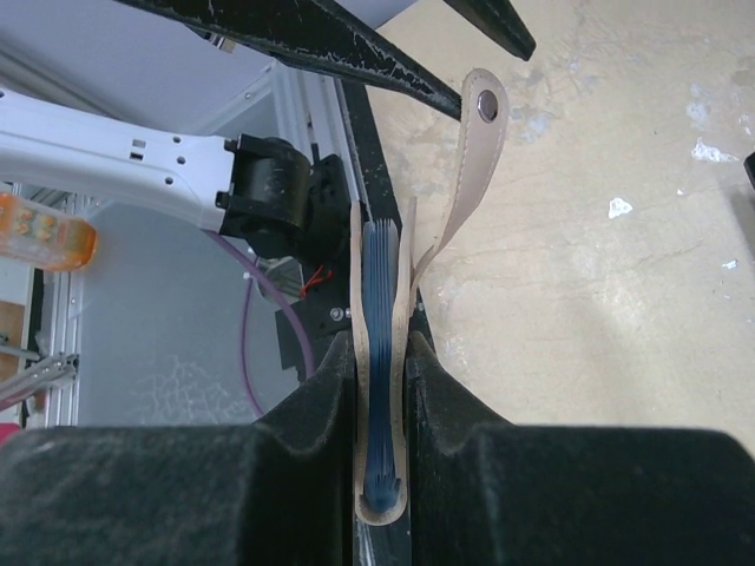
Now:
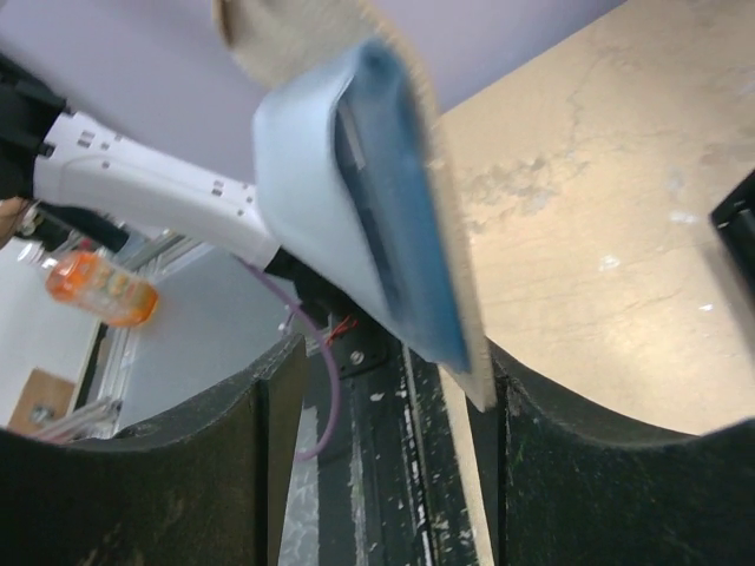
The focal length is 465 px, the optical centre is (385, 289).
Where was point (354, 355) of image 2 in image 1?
[333, 312]
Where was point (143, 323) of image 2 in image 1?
[85, 266]
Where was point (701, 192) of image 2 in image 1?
[730, 121]
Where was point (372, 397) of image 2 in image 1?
hidden
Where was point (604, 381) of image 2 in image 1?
[613, 345]
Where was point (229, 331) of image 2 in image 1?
[186, 278]
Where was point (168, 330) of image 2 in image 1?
[115, 275]
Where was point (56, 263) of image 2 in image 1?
out of view
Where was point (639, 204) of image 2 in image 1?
[657, 134]
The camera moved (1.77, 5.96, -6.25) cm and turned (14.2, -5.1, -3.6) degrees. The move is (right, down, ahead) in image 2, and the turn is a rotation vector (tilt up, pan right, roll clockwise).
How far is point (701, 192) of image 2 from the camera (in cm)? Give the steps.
Same point in image 1: (730, 121)
Lens distortion: small
Corrected for the turn = (730, 121) rotated by (-14.2, 5.1, 3.6) degrees = (785, 259)
Shift in x = 785 − 701 = 84 px
Pixels from centre = 785 − 385 = 400 px
Depth = (focal length × move right − pixels from centre × move ahead) ÷ shift = (465 × 1.77 − 400 × (-6.25)) ÷ 84 = (823.05 − (-2500)) ÷ 84 = 3323.05 ÷ 84 = 39.6 cm
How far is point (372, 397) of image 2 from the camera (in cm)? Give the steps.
Same point in image 1: hidden, so can't triangulate
Depth by eye ≈ 47.7 cm
